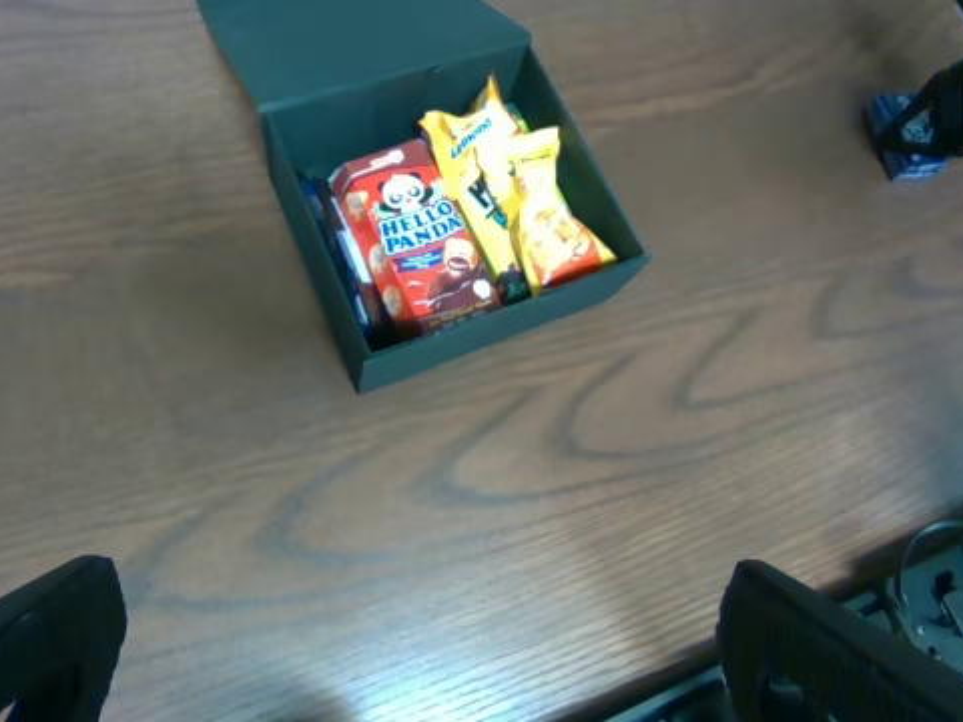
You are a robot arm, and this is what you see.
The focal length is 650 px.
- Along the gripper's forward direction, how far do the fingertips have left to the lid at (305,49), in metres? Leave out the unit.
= 0.429
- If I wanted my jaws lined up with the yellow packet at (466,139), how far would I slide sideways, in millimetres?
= right: 34
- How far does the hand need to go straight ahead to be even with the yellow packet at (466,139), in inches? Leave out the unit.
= 15.8
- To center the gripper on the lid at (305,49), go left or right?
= left
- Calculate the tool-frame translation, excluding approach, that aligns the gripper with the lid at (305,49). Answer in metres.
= left: 0.077, up: 0.069
